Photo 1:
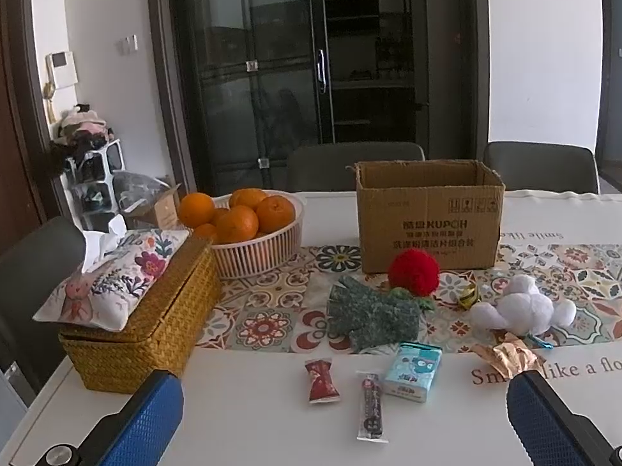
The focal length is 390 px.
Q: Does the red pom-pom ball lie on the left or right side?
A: Right.
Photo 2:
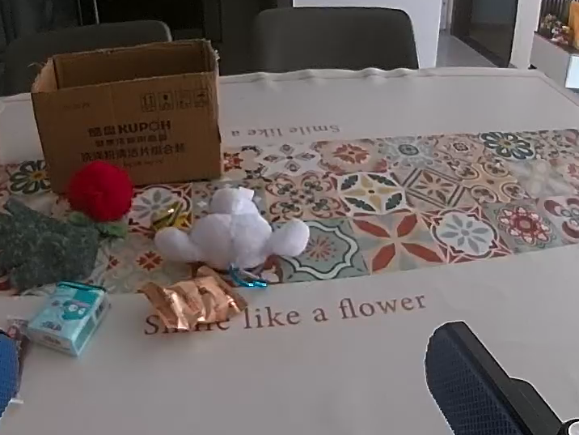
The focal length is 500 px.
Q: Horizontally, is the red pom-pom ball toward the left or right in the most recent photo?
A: Left.
